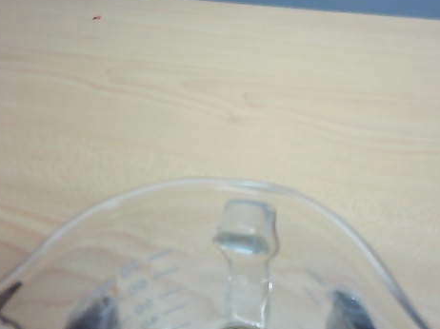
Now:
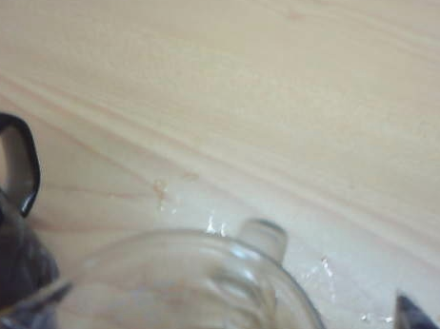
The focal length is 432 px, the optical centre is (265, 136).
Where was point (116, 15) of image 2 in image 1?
[66, 133]
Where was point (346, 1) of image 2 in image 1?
[277, 103]
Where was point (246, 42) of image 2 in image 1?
[190, 145]
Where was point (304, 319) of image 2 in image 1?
out of view
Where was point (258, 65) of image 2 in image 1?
[203, 163]
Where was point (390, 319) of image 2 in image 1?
on the gripper
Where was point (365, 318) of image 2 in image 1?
out of view
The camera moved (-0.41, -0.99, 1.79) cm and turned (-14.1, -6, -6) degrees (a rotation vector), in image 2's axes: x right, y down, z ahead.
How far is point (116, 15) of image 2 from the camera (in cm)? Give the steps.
Same point in image 1: (66, 133)
Lens distortion: small
Corrected for the turn = (66, 133) rotated by (14.1, 6, 6) degrees = (119, 8)
Disparity in y = 8 - 15 = -7 px, too small to triangulate
Depth by eye ≈ 25.5 cm
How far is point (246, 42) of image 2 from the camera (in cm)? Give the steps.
Same point in image 1: (190, 145)
Lens distortion: small
Corrected for the turn = (190, 145) rotated by (14.1, 6, 6) degrees = (240, 32)
Disparity in y = 32 - 42 = -10 px
Pixels from centre = 32 - 136 = -104 px
Depth = (focal length × move down - pixels from centre × move ahead) / disparity = (432 × (-0.99) - (-104) × 1.79) / (-10) = (-427.68 - (-186.16)) / (-10) = -241.52 / (-10) = 24.2 cm
